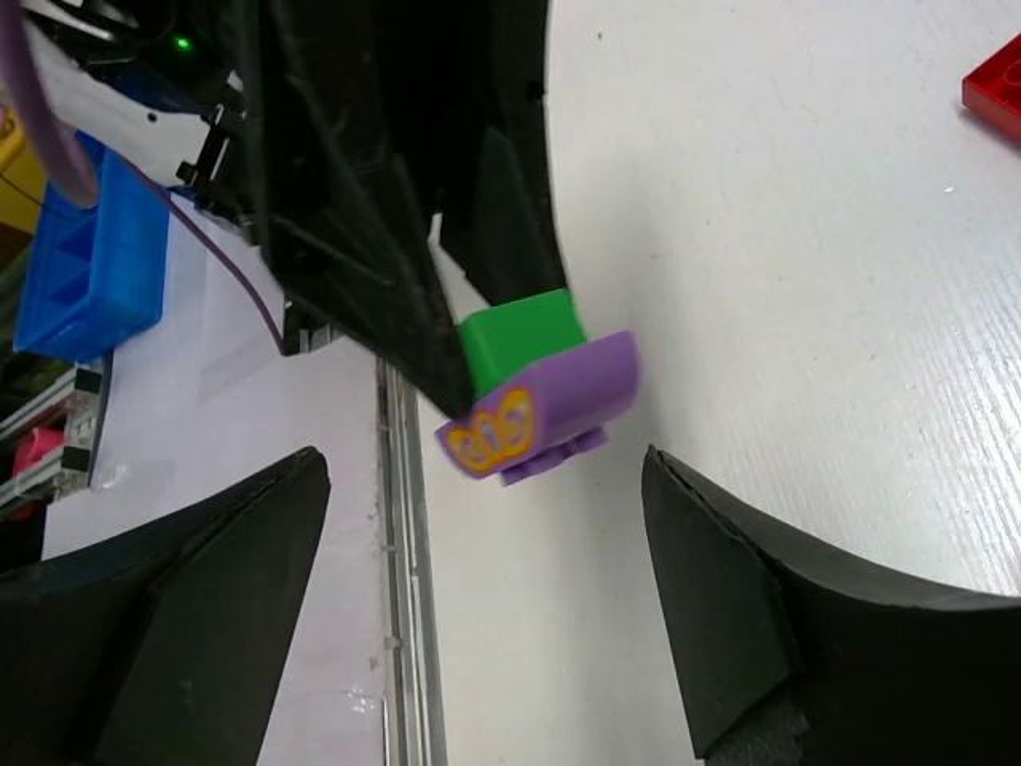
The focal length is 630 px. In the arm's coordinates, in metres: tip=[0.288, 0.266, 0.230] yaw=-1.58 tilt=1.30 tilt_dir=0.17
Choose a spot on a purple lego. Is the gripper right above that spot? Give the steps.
Purple lego: pixel (544, 418)
Spot straight below the gripper: (512, 471)
Offset right in the image ≈ 0.017 m
Offset up in the image ≈ 0.007 m
Image right, in the arm's axes = (cos(yaw), sin(yaw)) = (cos(-1.58), sin(-1.58)) = (-0.009, -1.000)
Image up, in the arm's axes = (-sin(yaw), cos(yaw)) = (1.000, -0.009)
Move = offset right × image right + offset up × image up = 0.017 × (-0.009, -1.000) + 0.007 × (1.000, -0.009) = (0.007, -0.017) m
Target = tip + move = (0.288, 0.266) + (0.007, -0.017) = (0.295, 0.249) m
Distance to move = √(0.007² + (-0.017)²) = 0.018 m
Lined up (within 0.02 m)? 0.018 < 0.02, so yes
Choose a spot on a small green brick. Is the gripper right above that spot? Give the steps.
Small green brick: pixel (508, 335)
Spot straight below the gripper: (512, 471)
Offset right in the image ≈ 0.006 m
Offset up in the image ≈ 0.032 m
Image right, in the arm's axes = (cos(yaw), sin(yaw)) = (cos(-1.58), sin(-1.58)) = (-0.009, -1.000)
Image up, in the arm's axes = (-sin(yaw), cos(yaw)) = (1.000, -0.009)
Move = offset right × image right + offset up × image up = 0.006 × (-0.009, -1.000) + 0.032 × (1.000, -0.009) = (0.032, -0.006) m
Target = tip + move = (0.288, 0.266) + (0.032, -0.006) = (0.320, 0.260) m
Distance to move = √(0.032² + (-0.006)²) = 0.033 m
Lined up (within 0.02 m)? 0.033 ≥ 0.02, so no
